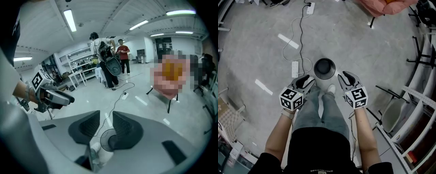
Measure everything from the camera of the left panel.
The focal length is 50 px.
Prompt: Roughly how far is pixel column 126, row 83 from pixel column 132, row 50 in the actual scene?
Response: 4.75 meters.

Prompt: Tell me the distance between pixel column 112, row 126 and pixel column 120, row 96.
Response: 0.69 meters.

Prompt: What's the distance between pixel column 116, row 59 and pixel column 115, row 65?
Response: 0.15 meters.

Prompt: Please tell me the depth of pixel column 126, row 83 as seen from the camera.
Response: 1.67 meters.

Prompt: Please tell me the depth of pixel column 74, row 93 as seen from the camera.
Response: 2.04 meters.

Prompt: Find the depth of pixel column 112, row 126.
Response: 0.68 meters.

